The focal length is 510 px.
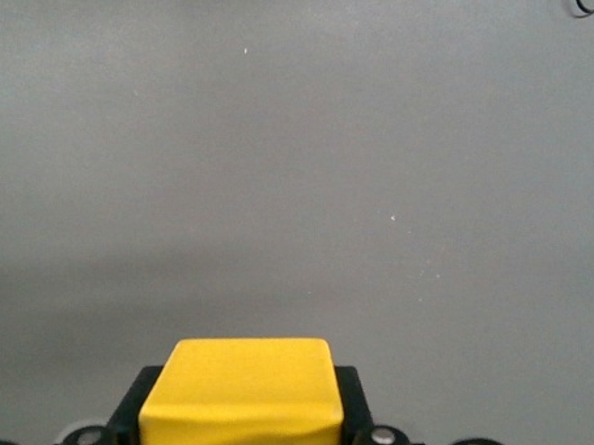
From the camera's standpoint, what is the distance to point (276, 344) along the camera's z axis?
0.154 metres

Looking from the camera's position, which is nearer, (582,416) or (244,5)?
(244,5)

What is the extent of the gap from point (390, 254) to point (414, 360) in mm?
135

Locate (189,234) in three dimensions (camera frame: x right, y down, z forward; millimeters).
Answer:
(-119, 14, 554)

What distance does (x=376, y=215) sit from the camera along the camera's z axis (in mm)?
555

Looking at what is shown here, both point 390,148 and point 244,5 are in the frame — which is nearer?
point 244,5

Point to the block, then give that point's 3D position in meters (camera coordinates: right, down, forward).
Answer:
(238, 429), at (-0.014, 0.048, 0.117)

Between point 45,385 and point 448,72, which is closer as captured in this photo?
point 448,72

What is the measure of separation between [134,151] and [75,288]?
0.175 metres

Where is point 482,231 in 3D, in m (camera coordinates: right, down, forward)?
(0.202, 0.009, 0.563)

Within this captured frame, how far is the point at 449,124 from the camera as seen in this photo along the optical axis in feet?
1.749

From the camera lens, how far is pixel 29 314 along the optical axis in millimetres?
572

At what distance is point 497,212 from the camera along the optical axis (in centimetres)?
55.9

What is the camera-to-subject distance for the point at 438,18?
0.507 meters

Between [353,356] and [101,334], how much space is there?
0.973ft

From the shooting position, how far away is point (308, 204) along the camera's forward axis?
1.803 feet

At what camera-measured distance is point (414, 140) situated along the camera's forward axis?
0.536 m

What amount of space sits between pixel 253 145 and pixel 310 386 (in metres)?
0.424
